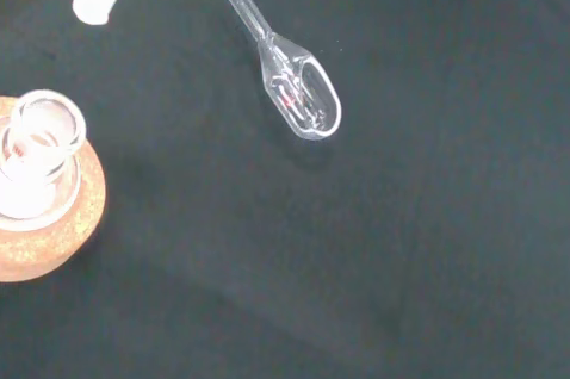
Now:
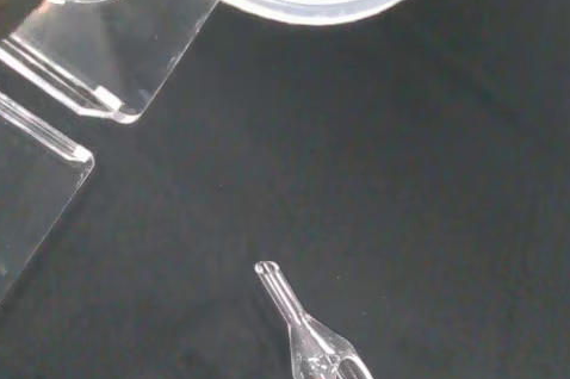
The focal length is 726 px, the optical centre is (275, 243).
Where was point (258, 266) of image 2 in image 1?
out of view
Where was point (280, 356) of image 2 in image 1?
[253, 71]
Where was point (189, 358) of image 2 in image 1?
[173, 61]
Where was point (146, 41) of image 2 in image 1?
out of view
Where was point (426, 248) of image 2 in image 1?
[373, 2]
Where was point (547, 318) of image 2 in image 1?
[483, 72]
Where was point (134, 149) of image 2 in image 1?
out of view
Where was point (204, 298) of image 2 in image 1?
[181, 15]
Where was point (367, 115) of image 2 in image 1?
out of view
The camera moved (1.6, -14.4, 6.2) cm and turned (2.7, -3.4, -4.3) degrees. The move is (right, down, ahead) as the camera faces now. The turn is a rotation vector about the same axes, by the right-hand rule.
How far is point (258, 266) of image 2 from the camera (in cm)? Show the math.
Match in image 1: out of view, so can't triangulate
Depth by eye: about 39.6 cm
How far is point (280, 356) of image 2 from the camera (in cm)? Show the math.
Match in image 1: (253, 71)
Lens distortion: small
With the camera's turn undone = (253, 71) rotated by (-2.7, 3.4, 4.3) degrees = (308, 107)
Shift in y = 107 - 356 = -249 px
Pixels from centre = 107 - 243 = -136 px
Depth = (focal length * move down - pixels from centre * move ahead) / shift = (726 * (-14.4) - (-136) * 6.2) / (-249) = (-10454.4 - (-843.2)) / (-249) = -9611.2 / (-249) = 38.6 cm
